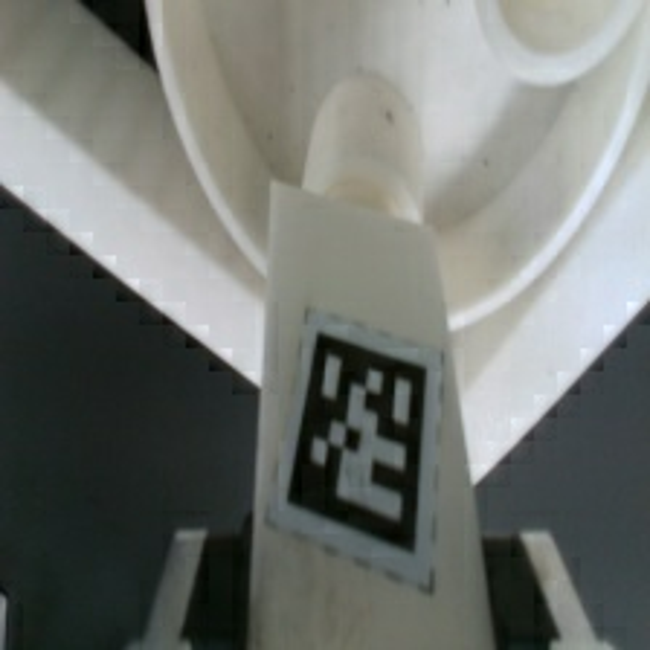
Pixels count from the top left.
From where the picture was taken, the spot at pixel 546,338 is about one hundred twenty millimetres away.
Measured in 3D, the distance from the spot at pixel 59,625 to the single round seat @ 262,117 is three hundred three millimetres.
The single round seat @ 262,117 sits one hundred twenty-seven millimetres from the camera.
